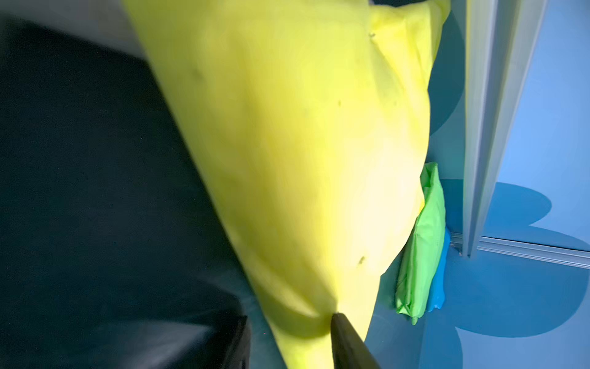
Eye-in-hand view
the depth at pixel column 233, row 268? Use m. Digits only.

0.089

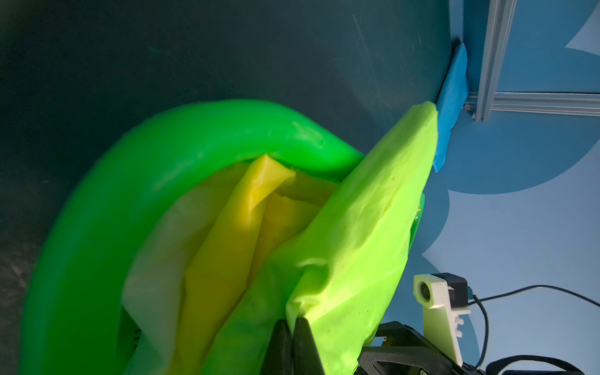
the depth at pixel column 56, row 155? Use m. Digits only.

0.099

